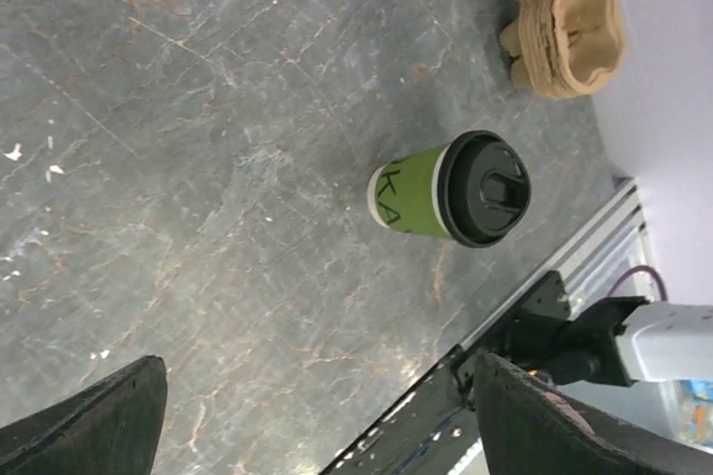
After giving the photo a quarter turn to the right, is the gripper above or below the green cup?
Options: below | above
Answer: above
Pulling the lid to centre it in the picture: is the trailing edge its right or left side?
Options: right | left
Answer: right
